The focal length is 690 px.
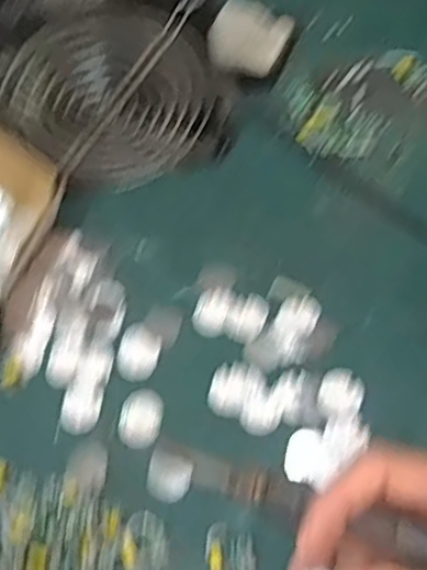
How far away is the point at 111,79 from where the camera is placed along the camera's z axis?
0.43 meters

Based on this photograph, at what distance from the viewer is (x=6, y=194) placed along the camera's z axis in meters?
0.49

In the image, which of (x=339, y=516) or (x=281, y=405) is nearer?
(x=339, y=516)

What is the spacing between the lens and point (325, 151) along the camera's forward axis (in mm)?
501

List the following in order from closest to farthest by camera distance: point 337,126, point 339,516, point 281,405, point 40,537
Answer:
point 339,516
point 40,537
point 281,405
point 337,126

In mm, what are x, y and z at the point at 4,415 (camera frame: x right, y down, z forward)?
(-128, 80, 414)

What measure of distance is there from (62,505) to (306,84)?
0.35m

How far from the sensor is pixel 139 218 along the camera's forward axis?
0.48 m

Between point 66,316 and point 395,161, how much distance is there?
25.2cm

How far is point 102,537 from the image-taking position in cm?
36.4

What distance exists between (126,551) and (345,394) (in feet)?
0.50

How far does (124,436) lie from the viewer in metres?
0.40

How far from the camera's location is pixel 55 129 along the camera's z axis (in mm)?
458

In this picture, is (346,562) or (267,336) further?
(267,336)

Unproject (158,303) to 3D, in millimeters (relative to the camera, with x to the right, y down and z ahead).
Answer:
(-36, 12, 450)

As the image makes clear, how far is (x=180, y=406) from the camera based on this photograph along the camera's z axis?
41.1 cm

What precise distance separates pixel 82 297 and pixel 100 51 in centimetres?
15.6

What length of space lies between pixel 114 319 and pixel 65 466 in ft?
0.33

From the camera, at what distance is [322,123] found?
1.669 feet

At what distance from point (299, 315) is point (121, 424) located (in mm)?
129

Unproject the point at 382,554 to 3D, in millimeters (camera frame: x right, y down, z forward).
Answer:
(68, 109, 280)

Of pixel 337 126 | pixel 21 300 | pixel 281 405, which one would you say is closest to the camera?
pixel 281 405

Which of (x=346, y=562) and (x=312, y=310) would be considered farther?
(x=312, y=310)
